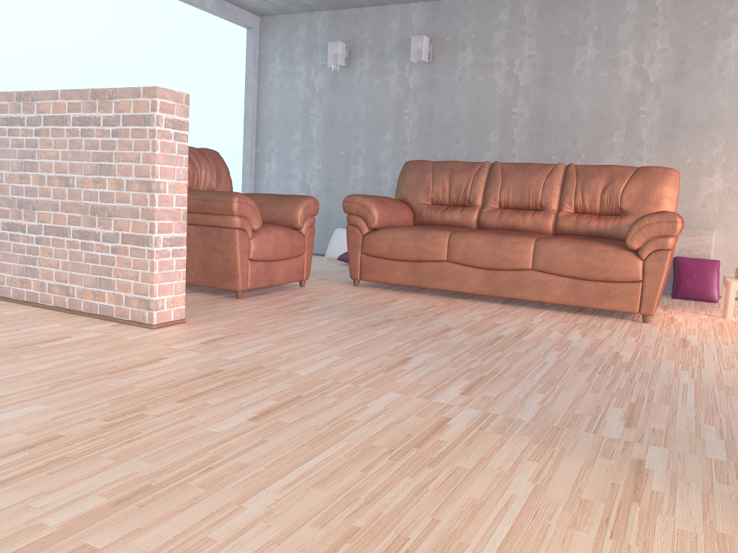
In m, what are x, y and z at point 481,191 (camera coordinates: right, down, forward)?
(0.85, -0.64, 4.81)

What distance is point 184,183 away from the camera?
9.61 ft

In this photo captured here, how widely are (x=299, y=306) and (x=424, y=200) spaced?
1.77 metres

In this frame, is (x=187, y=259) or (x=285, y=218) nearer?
(x=187, y=259)

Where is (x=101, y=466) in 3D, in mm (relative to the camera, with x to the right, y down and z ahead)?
(-605, 430, 1448)

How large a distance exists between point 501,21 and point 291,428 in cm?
492

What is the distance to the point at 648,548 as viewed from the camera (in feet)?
4.03

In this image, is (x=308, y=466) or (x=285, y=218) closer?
(x=308, y=466)

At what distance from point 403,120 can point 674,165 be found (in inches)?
95.4

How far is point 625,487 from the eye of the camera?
58.7 inches

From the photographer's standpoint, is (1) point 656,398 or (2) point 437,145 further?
(2) point 437,145

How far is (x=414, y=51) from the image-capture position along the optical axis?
5849 mm

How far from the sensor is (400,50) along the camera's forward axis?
6.10 meters

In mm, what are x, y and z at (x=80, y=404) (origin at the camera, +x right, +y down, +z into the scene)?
(-832, 369, 1842)

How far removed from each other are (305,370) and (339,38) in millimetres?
4745

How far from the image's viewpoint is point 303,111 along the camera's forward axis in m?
6.64

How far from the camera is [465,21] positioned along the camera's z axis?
5793 millimetres

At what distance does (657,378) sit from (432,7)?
4.51 metres

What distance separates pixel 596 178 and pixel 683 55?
1.49m

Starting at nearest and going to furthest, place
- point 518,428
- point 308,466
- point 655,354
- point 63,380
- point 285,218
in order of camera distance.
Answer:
point 308,466 → point 518,428 → point 63,380 → point 655,354 → point 285,218

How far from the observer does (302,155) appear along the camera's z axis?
21.9ft

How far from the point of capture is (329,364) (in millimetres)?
2423

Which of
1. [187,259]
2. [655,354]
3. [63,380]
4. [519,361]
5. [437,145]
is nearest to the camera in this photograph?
[63,380]
